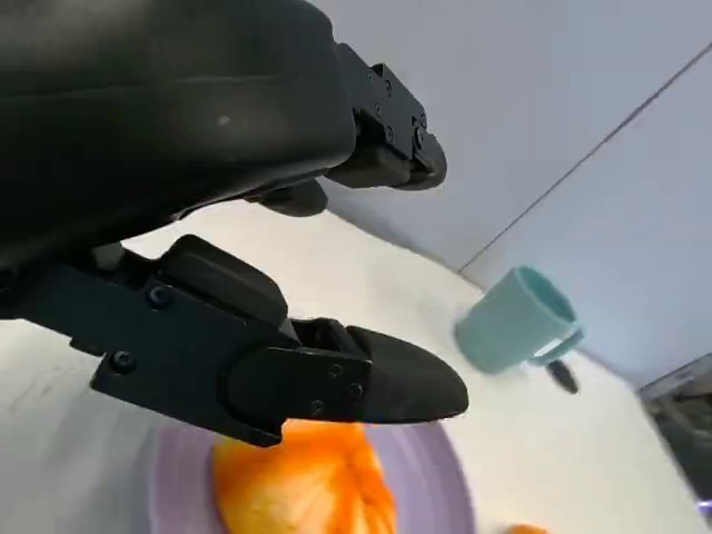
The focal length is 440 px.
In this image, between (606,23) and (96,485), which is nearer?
(96,485)

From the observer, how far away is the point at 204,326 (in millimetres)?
87

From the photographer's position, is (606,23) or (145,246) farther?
(606,23)

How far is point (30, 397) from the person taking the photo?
0.676 ft

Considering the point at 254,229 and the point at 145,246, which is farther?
the point at 254,229

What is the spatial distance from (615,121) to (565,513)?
36.5 centimetres

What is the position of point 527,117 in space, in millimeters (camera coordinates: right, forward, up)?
(162, 426, 149)

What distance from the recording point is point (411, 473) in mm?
294

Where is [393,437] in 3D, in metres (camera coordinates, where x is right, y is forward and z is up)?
(0.022, 0.305, -0.118)

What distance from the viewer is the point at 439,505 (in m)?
0.282

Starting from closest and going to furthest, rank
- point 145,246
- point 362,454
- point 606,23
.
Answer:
point 362,454 < point 145,246 < point 606,23

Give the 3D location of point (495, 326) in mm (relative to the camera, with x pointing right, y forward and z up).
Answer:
(129, 422, -56)

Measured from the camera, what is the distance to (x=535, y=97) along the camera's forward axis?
1.358 feet

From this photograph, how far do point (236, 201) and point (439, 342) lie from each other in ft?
0.781

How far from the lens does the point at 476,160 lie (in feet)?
1.511

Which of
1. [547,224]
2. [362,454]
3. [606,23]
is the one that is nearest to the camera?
[362,454]

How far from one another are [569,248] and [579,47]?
232 millimetres

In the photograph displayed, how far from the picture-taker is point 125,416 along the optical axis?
0.225 m

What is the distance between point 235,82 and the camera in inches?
2.57

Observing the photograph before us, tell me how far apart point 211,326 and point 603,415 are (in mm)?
584

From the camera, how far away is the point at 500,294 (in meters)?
0.421

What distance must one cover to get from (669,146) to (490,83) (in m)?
0.196
